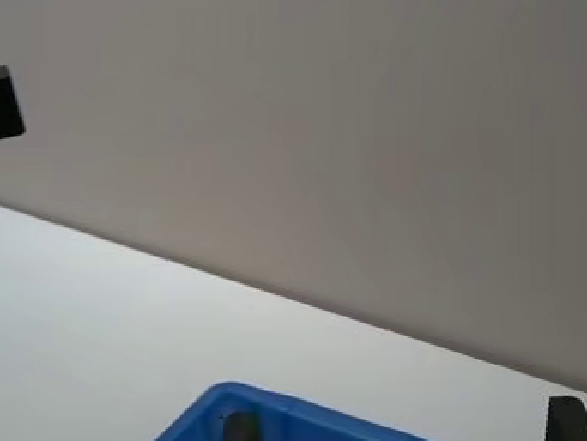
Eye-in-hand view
Report the point-to-point distance between the surface at 91,398 and the surface at 16,11. I need it in cm. Reply in plain English.

About 37.8 cm apart.

Work out how far the surface at 333,294 is from the surface at 48,328. I need it in cm. Reply in plain English.

Straight line: 23.9 cm.

Please report the distance between the lens and the surface at 48,328. I need it in cm. Reply in plain English.

It's 59.1 cm away.

How much distance separates the camera from the surface at 91,398 in cm? Reply in plain English.

The surface at 91,398 sits about 51.4 cm away.

Does the surface at 333,294 or the surface at 359,407 sit farther from the camera? Reply in plain English.

My answer is the surface at 333,294.

At what distance from the camera does the surface at 16,11 appear in cm? Reply in plain English.

Maybe 67.4 cm.

In this picture, how far from the camera is the surface at 105,289 in cm? Reply in plain English.

It's 63.8 cm away.

